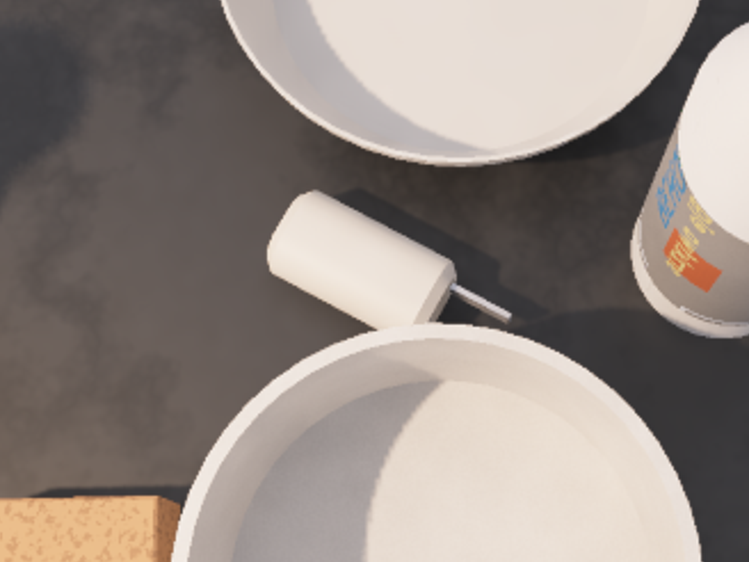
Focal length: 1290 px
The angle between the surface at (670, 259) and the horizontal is 90 deg.
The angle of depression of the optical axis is 74 deg.
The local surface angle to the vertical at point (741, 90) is 22 deg.
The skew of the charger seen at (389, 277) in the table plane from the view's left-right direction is 30 deg.
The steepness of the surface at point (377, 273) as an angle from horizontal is 2 deg.
